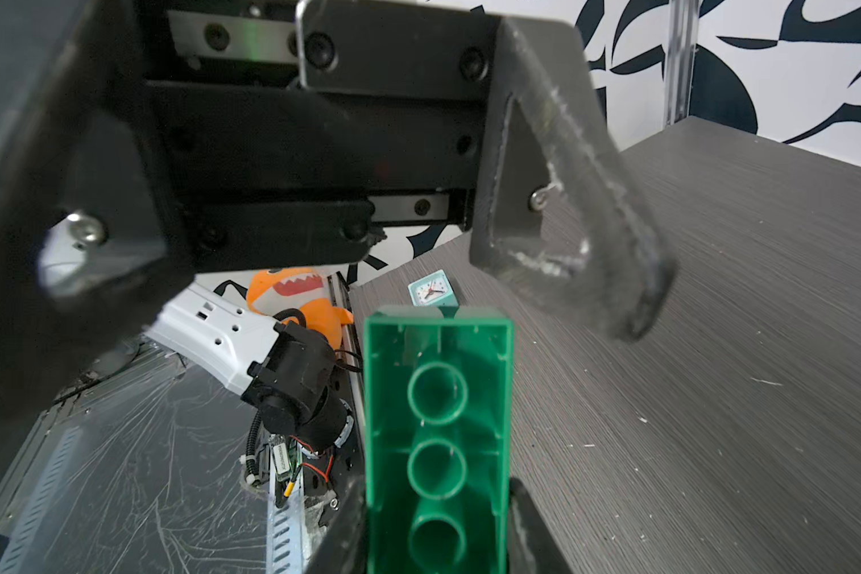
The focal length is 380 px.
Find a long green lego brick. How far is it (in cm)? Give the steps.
Location: (437, 406)
Endpoints: (367, 461), (508, 461)
Span in the image = 508 − 367 = 141 px
Physical span ≈ 2.9 cm
Depth = focal length × physical span / span in the image = 380 × 2.9 / 141 = 7.8 cm
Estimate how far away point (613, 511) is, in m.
0.33
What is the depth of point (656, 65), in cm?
71.5
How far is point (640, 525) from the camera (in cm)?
31.2
